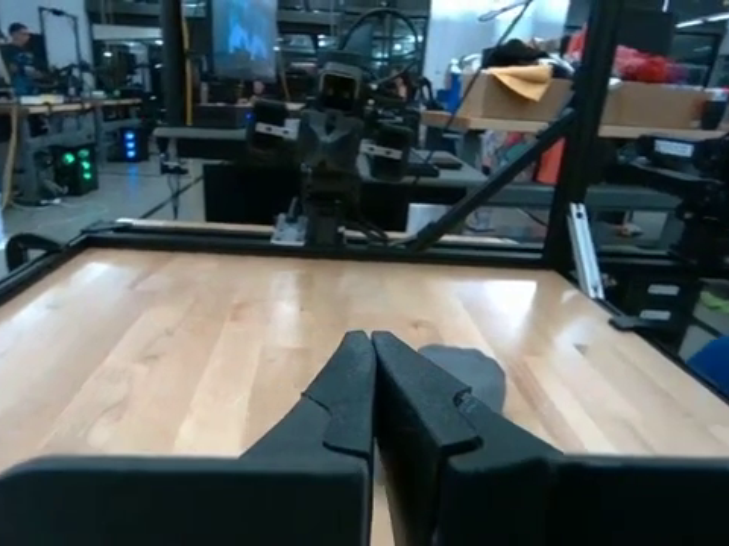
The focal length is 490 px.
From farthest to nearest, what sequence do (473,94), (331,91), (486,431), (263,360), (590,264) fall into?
1. (473,94)
2. (590,264)
3. (331,91)
4. (263,360)
5. (486,431)

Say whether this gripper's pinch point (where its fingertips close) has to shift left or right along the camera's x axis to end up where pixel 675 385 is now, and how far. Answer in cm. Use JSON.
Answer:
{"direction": "right", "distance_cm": 29.0}

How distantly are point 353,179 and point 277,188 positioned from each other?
63.8 centimetres

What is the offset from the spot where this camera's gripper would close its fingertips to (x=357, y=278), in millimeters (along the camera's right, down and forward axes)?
(-12, -13, 575)

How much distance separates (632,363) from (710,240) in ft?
1.229

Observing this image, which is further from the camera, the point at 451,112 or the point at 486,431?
the point at 451,112

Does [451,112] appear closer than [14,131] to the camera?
Yes

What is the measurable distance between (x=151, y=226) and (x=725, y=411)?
766mm

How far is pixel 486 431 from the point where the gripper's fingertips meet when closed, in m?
0.047

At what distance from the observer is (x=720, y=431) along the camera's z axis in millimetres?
422

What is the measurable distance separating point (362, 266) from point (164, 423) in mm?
420

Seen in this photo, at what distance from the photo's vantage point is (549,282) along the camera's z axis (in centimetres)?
72.5

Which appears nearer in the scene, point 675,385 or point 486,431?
point 486,431

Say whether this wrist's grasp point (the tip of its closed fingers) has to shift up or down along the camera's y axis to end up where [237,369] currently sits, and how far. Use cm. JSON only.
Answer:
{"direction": "down", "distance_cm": 6.8}

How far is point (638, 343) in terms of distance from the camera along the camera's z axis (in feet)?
1.855

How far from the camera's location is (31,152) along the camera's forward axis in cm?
350.9

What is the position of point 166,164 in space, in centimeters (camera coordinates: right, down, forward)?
(-47.2, -25.8, 113.4)

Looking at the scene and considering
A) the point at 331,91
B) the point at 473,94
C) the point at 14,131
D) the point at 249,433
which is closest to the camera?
the point at 249,433

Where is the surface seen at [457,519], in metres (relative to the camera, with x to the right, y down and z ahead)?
(0.011, 0.028, 0.057)

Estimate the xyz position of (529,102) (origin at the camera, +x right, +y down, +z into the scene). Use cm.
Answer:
(63.5, -66.4, 197.1)

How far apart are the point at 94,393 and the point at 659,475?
43.3 cm

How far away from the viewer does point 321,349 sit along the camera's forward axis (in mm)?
488

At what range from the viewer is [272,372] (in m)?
0.443

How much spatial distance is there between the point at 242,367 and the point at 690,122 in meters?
2.375

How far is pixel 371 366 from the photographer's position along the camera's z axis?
8.6cm

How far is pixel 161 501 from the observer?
0.034 metres

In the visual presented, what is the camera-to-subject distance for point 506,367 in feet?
1.601
